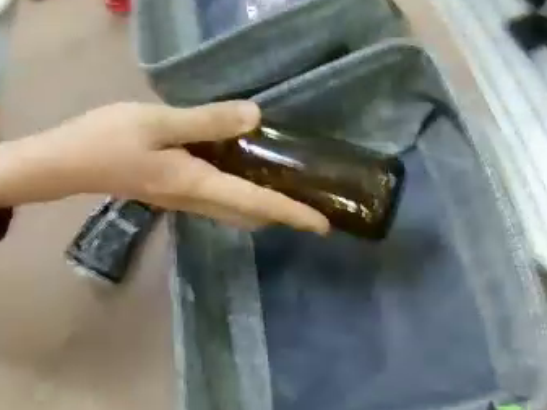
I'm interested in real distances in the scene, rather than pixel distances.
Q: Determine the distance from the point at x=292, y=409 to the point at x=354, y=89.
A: Approx. 24.8 cm.
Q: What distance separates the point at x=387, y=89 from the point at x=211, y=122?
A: Approx. 17.4 cm.
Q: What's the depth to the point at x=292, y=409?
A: Approx. 39.9 cm.
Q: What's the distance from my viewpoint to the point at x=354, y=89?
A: Approx. 45.9 cm.
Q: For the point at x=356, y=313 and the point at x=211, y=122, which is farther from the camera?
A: The point at x=356, y=313.
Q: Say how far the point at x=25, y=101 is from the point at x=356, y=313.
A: Approx. 59.5 cm.
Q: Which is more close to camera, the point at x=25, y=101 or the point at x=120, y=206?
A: The point at x=120, y=206.
